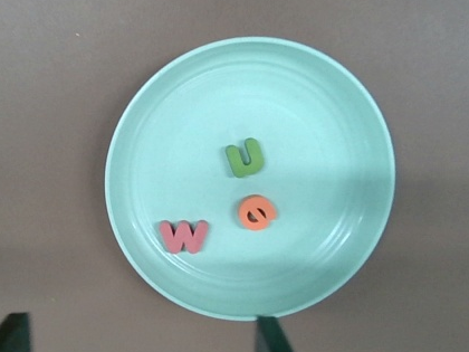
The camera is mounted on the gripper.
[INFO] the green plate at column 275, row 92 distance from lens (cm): 30.2
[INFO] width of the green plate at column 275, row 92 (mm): 198
